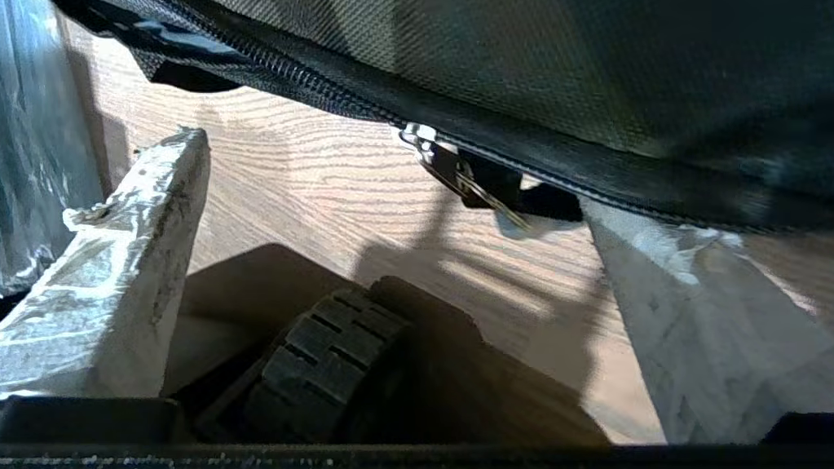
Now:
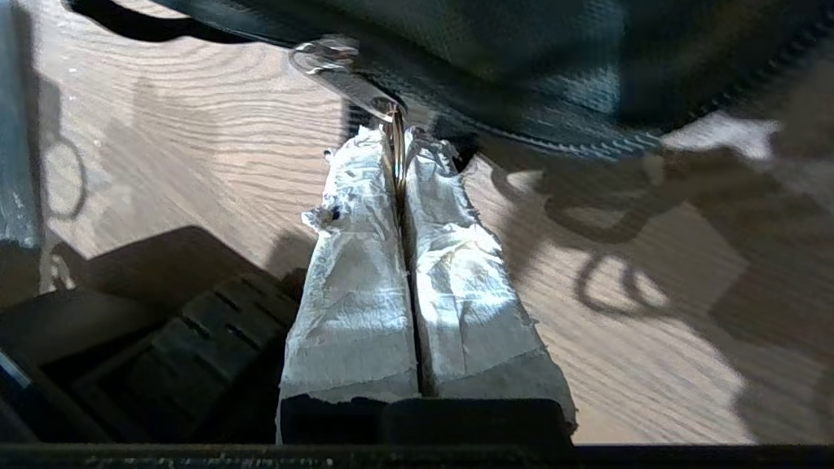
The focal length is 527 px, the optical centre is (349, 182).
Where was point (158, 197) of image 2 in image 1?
[234, 219]
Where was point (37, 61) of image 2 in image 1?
[97, 100]
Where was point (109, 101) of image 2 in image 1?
[174, 131]
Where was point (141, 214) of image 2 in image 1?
[219, 236]
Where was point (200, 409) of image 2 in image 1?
[320, 435]
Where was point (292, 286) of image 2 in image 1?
[380, 294]
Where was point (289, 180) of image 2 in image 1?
[367, 191]
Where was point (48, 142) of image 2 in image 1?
[119, 175]
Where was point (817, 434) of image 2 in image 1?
out of view
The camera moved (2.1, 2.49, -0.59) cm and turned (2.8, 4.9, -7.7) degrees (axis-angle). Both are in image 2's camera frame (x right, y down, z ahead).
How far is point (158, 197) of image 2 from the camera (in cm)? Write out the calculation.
Match in image 1: (234, 219)
Lens distortion: small
Corrected for the turn = (234, 219) rotated by (-2.8, -4.9, 7.7) degrees = (180, 227)
Parallax in y = 227 − 197 = 30 px
Pixels from centre = 227 − 182 = 45 px
Depth = (focal length × move down − pixels from centre × move ahead) ÷ parallax = (527 × 2.49 − 45 × (-0.59)) ÷ 30 = (1312.23 − (-26.55)) ÷ 30 = 1338.78 ÷ 30 = 44.6 cm
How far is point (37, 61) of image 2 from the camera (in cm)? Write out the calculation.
Match in image 1: (97, 100)
Lens distortion: small
Corrected for the turn = (97, 100) rotated by (-2.8, -4.9, 7.7) degrees = (54, 86)
Parallax in y = 86 − 61 = 25 px
Pixels from centre = 86 − 182 = -96 px
Depth = (focal length × move down − pixels from centre × move ahead) ÷ parallax = (527 × 2.49 − (-96) × (-0.59)) ÷ 25 = (1312.23 − 56.64) ÷ 25 = 1255.59 ÷ 25 = 50.2 cm
